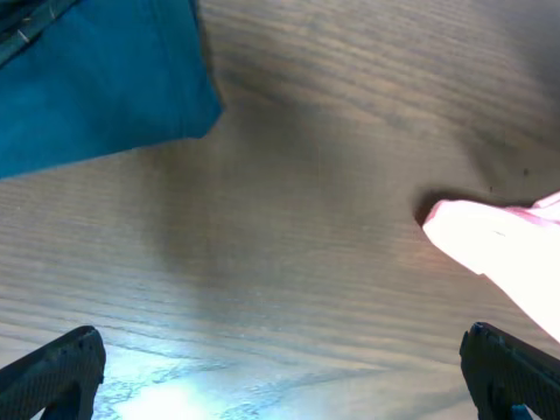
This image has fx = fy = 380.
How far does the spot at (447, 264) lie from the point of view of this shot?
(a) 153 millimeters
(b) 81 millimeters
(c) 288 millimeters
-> c
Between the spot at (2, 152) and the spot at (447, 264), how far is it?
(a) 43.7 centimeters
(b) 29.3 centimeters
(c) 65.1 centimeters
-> b
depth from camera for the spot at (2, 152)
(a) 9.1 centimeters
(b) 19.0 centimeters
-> b
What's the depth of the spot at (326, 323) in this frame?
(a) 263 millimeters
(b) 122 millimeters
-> a
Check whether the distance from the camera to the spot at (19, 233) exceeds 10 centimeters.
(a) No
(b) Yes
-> b
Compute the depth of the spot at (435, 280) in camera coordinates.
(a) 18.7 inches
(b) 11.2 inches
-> b
